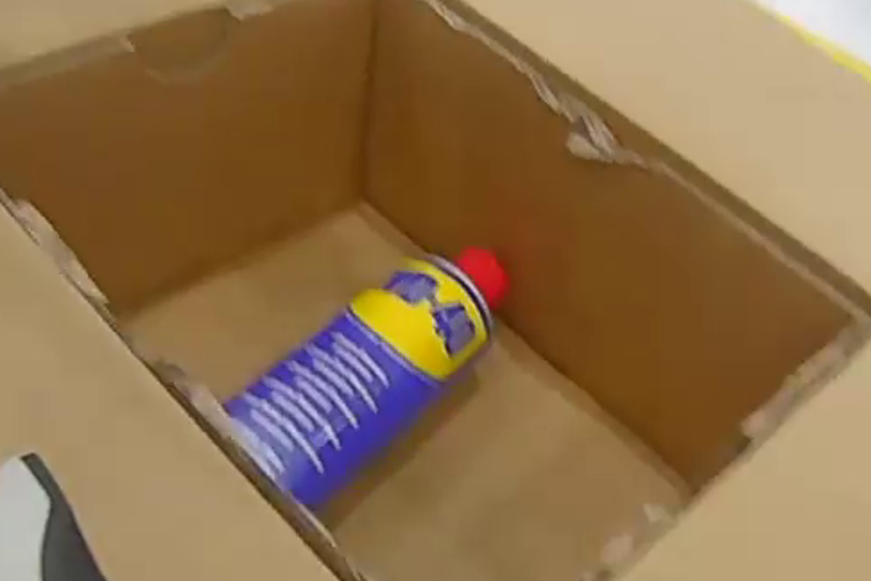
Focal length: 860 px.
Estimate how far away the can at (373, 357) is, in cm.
40.4
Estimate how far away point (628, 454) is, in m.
0.467
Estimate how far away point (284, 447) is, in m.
0.361
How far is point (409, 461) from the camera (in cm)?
44.1
